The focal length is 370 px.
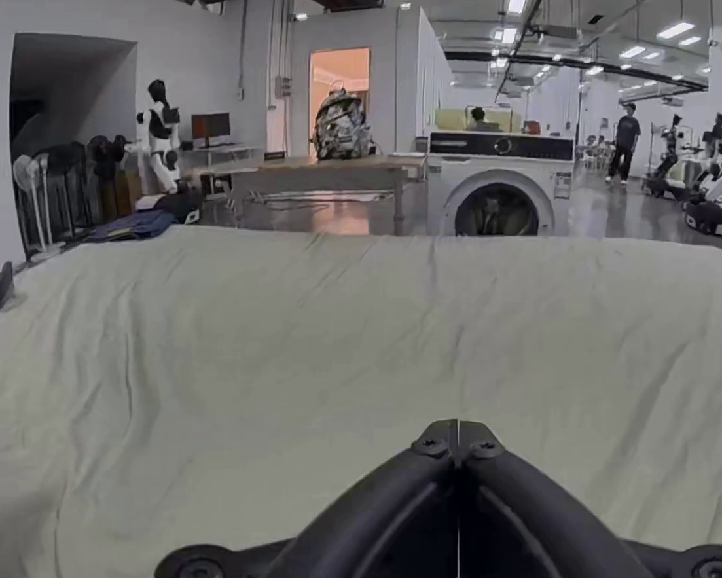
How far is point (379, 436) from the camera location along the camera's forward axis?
1.126ft

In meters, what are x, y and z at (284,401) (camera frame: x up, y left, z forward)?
(-0.123, 0.088, 0.401)

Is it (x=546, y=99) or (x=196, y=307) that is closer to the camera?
(x=196, y=307)

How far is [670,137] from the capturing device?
434.0cm

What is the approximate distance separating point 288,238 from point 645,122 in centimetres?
758.6

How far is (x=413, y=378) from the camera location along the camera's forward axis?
1.376 feet

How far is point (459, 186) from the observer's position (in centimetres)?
138.5

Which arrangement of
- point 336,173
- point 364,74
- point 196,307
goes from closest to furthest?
point 196,307 → point 336,173 → point 364,74

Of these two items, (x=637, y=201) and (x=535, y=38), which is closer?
(x=637, y=201)

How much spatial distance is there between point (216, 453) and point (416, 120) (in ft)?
21.11

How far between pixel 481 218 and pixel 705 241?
3192 millimetres

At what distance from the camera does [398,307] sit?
57.8cm

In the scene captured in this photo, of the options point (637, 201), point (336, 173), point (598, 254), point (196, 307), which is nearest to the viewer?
point (196, 307)

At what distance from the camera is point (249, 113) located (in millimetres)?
5733

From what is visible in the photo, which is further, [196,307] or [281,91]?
[281,91]

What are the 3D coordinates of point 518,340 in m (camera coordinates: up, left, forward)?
(-0.071, -0.204, 0.458)

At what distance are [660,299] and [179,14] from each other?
6.56 m

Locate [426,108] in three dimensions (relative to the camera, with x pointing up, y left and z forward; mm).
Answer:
(3389, -1105, 6364)

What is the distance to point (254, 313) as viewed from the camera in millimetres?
594

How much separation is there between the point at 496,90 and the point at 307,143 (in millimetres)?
3959

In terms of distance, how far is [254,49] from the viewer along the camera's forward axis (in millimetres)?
5329

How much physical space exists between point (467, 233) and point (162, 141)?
3.44 metres

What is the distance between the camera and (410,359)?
45.1 cm
